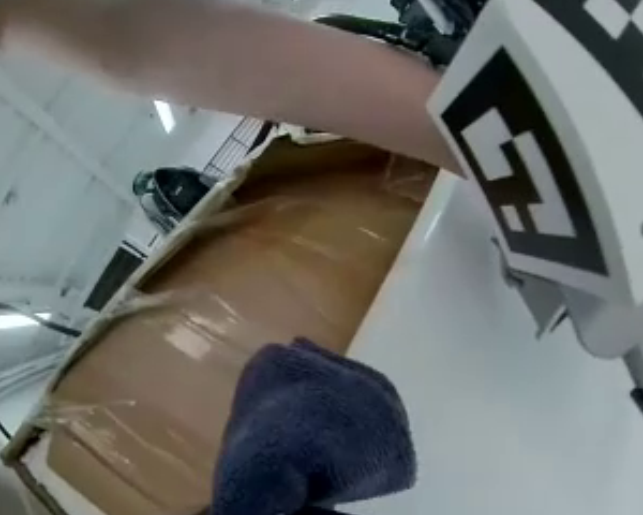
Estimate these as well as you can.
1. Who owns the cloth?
Can't tell from the photo
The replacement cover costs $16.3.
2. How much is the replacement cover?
The replacement cover costs $16.3.
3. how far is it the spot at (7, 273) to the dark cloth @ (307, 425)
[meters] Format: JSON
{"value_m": 4.324}
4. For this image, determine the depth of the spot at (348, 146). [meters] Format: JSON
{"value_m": 0.273}
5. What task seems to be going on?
Probably wiping or handling a cloth
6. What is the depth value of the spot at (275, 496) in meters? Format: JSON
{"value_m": 0.067}
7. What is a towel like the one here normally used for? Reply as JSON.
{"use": "wiping or drying things"}
